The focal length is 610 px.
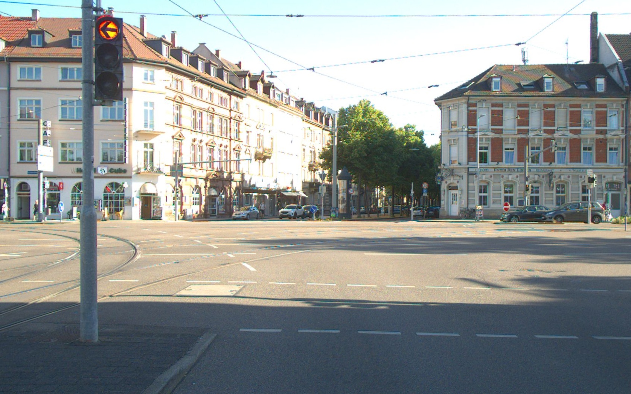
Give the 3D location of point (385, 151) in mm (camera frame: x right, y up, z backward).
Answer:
(8119, 5023, -69983)

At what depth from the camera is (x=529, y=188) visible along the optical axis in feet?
171

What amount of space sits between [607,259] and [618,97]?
47.1m

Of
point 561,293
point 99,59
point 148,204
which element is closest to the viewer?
point 99,59

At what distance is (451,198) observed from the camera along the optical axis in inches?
2322

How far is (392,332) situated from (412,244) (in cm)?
1313

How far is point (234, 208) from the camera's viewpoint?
246ft

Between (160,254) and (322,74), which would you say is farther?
(322,74)

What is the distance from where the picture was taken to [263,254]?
16.2 meters

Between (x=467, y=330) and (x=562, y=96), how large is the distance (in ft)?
180

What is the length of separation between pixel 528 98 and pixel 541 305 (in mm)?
51811

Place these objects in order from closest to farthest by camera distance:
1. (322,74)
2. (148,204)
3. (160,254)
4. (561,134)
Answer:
(160,254) → (322,74) → (561,134) → (148,204)

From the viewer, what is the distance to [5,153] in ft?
191

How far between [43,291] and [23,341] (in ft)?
12.2

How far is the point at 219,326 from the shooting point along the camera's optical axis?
716cm

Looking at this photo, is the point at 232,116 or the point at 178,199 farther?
the point at 232,116

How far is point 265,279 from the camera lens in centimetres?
1101

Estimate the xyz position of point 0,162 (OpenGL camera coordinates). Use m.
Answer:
(-29.41, 3.07, -58.09)

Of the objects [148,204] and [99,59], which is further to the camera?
[148,204]

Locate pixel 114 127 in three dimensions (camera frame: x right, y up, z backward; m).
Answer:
(-18.84, 6.20, -57.94)

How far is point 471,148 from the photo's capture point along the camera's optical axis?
2259 inches

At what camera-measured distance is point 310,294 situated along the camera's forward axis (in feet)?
31.2

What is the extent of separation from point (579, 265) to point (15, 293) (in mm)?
11815
